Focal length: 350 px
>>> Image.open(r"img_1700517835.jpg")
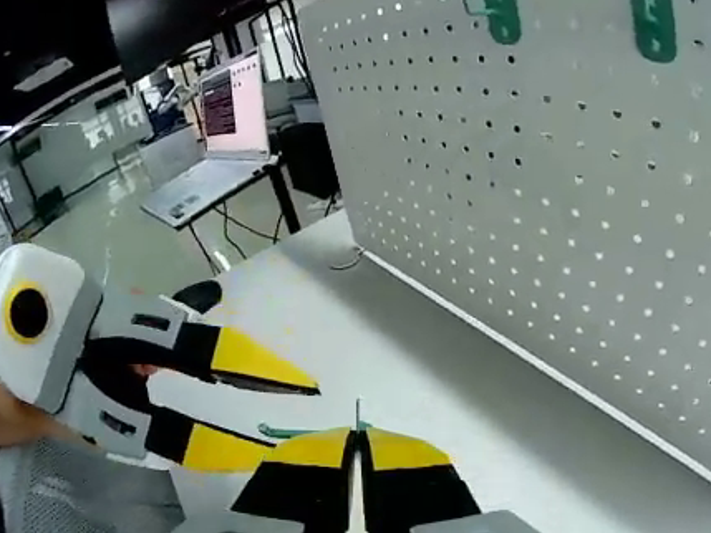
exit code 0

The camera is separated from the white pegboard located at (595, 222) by 200 millimeters.
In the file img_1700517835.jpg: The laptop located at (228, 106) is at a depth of 735 millimeters.
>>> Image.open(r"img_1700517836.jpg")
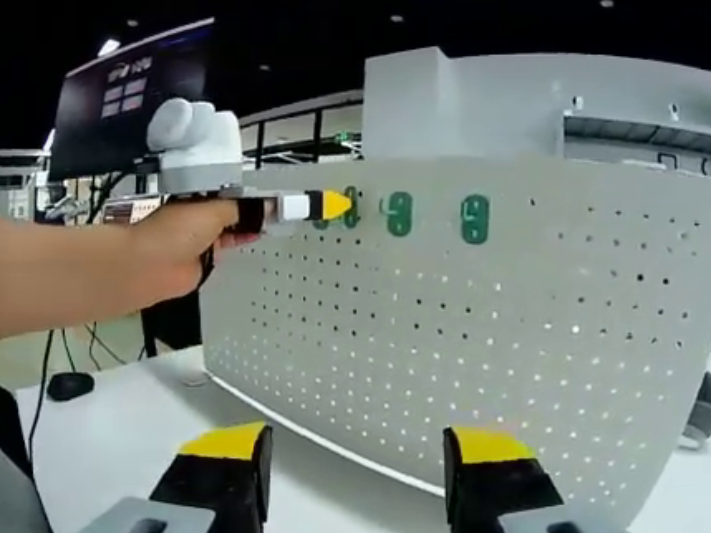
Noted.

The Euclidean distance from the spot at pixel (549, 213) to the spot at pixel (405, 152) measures 2723 millimeters.
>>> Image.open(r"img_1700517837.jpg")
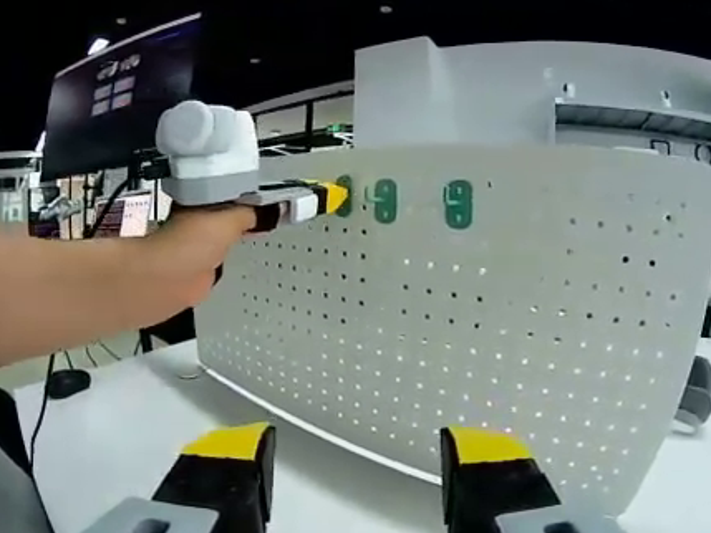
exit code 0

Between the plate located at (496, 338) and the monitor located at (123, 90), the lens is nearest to the plate.
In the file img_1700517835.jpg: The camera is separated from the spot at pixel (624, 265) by 191 millimeters.
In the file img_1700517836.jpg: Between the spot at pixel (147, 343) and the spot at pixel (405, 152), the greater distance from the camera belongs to the spot at pixel (405, 152).
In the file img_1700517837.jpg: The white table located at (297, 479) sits 356 millimeters from the camera.
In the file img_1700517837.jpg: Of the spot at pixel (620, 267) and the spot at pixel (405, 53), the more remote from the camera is the spot at pixel (405, 53).
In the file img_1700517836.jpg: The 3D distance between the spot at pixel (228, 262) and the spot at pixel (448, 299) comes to 354 millimeters.
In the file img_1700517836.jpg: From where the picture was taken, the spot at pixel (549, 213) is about 263 millimeters away.
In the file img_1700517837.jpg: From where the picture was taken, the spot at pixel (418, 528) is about 280 millimeters away.
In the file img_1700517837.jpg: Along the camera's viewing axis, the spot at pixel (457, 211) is 309 millimeters out.
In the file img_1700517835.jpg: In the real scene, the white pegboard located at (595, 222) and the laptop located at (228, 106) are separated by 794 millimeters, point to point.
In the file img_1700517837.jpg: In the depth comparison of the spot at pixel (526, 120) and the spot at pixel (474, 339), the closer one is the spot at pixel (474, 339).
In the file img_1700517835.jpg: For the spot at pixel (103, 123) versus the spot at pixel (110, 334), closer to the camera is the spot at pixel (110, 334).
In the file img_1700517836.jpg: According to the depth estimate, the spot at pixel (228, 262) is 527 millimeters from the camera.
